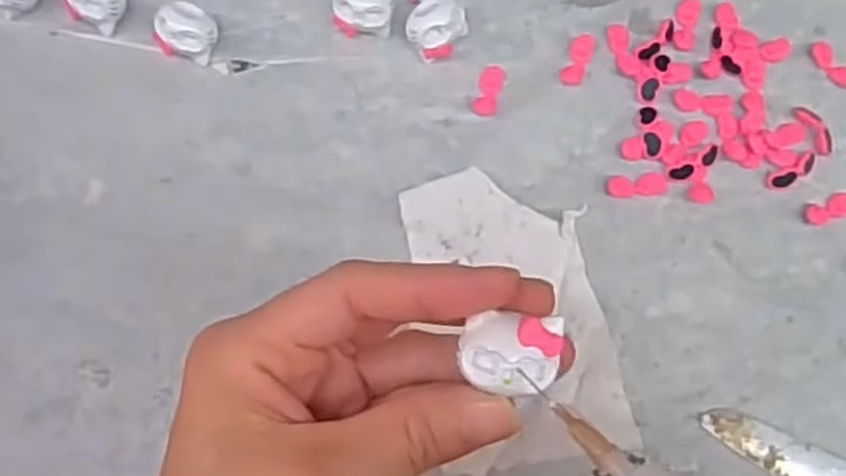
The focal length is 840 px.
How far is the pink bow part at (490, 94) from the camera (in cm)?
35.9
